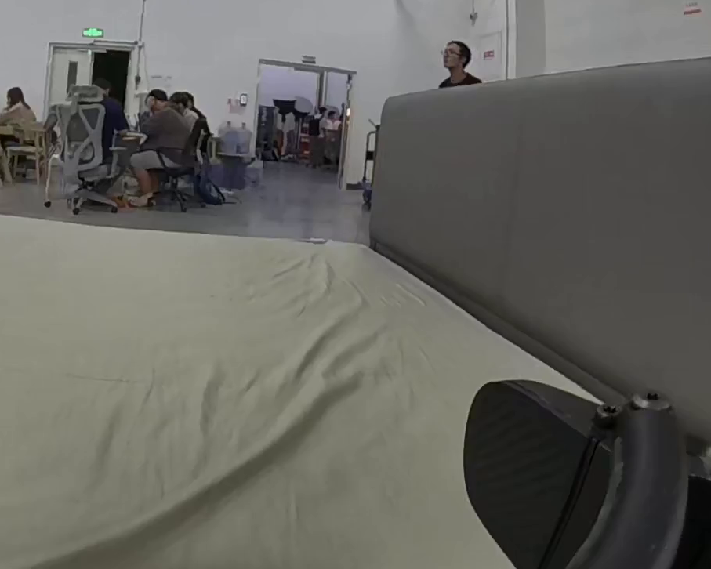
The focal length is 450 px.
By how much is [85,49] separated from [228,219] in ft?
13.945

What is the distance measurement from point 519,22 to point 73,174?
7.241m

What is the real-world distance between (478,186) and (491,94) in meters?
0.205

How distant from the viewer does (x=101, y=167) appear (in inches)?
130.92

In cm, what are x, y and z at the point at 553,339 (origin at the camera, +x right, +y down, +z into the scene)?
(36.7, 11.5, 79.8)

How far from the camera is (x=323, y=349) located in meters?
0.762

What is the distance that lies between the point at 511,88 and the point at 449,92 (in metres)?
0.248

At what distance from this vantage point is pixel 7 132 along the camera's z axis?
3709 millimetres

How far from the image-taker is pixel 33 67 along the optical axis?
16.410 feet

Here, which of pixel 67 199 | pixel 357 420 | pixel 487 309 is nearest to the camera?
pixel 357 420

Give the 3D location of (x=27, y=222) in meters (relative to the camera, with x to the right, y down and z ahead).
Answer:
(-1.028, -0.154, 1.134)

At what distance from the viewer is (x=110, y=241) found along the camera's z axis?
1.141 metres

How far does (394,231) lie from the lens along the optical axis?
1.383m

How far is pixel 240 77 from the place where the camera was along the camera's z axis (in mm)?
6465

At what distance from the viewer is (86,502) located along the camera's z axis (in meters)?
0.341

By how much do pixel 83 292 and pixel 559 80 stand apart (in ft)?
3.293

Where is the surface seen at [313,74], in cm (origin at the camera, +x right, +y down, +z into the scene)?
(-59.5, -357.7, 709.7)

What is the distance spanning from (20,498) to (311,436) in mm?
328

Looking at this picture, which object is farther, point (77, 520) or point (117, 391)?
point (117, 391)

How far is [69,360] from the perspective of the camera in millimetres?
546

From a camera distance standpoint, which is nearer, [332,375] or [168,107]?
[332,375]

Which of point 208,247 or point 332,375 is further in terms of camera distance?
point 208,247

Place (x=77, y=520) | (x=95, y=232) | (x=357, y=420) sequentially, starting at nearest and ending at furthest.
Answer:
1. (x=77, y=520)
2. (x=357, y=420)
3. (x=95, y=232)
